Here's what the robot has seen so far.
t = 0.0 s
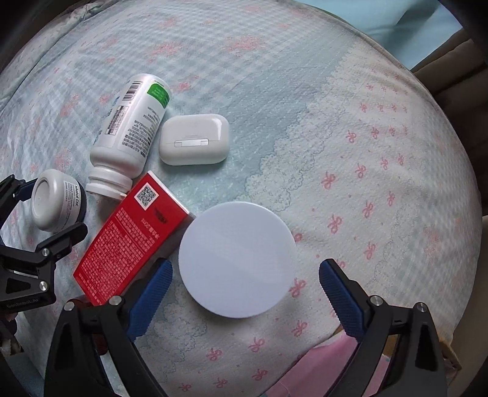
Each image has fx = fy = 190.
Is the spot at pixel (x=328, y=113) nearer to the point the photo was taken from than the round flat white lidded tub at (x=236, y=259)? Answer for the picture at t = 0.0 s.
No.
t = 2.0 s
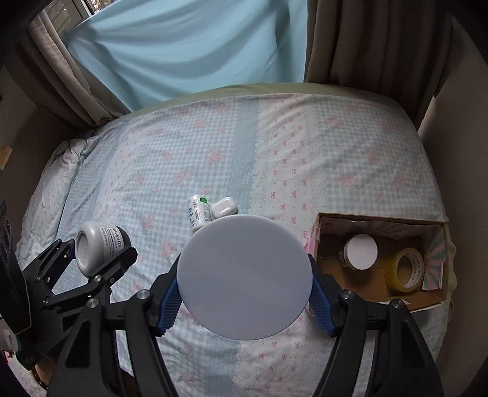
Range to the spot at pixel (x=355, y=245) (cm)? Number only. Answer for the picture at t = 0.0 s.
14.3
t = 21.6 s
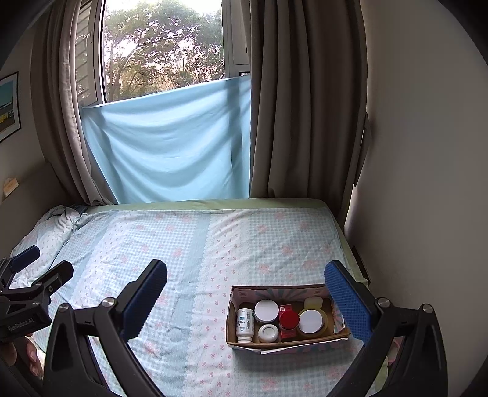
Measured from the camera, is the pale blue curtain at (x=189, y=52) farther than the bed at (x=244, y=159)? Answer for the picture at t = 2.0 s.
Yes.
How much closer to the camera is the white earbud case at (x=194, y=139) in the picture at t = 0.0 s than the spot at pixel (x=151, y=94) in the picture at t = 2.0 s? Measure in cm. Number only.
73.7
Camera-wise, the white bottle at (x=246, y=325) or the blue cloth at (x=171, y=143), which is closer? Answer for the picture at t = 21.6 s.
white bottle
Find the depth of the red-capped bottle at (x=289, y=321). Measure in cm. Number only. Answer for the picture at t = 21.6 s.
41.7
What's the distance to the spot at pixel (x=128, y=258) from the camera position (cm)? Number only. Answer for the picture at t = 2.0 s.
14.0
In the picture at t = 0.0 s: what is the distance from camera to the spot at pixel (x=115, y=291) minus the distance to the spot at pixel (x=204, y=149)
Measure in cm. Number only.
-4.0
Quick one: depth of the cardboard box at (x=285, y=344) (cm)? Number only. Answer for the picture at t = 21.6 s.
35.2
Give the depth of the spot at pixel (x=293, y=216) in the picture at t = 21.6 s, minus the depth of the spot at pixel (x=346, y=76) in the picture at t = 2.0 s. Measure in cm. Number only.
34.0
